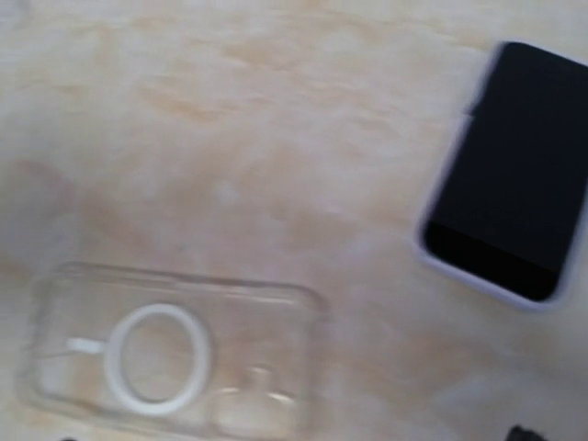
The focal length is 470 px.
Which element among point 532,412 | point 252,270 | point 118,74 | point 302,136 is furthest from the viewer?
point 118,74

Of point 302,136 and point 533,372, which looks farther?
point 302,136

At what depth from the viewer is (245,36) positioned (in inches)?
11.74

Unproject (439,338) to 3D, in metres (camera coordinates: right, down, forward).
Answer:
(0.068, 0.054, 0.204)

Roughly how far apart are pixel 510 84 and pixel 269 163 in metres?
0.140

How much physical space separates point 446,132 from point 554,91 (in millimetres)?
66

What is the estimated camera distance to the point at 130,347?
227 millimetres

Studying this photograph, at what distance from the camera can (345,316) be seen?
0.708 ft

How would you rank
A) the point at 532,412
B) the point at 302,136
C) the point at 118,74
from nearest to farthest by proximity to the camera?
the point at 532,412, the point at 302,136, the point at 118,74

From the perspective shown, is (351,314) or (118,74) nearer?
(351,314)

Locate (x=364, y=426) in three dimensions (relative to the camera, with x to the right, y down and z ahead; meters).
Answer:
(0.033, 0.091, 0.195)

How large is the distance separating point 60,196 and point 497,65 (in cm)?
27.0

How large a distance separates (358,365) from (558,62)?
200 mm

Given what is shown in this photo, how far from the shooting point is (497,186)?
0.709 feet

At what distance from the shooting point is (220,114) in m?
0.275

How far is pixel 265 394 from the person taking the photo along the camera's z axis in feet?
0.681

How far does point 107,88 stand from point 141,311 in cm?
16.1

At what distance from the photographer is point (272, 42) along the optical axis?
0.292m

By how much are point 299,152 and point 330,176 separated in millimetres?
23

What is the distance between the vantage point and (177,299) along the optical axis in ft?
0.764

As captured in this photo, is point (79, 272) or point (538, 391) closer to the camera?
point (538, 391)

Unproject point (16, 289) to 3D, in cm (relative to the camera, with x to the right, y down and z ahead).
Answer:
(-16.1, 4.1, 25.2)

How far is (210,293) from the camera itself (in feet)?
0.759
